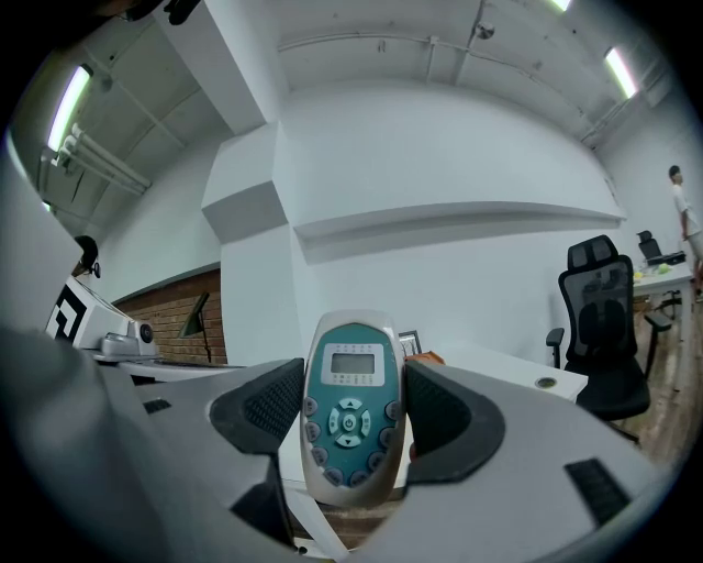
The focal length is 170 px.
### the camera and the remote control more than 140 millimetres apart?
No.

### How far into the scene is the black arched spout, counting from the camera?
The camera can't see the black arched spout from here.

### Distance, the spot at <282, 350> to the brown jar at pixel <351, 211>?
I don't see the brown jar anywhere in the frame.

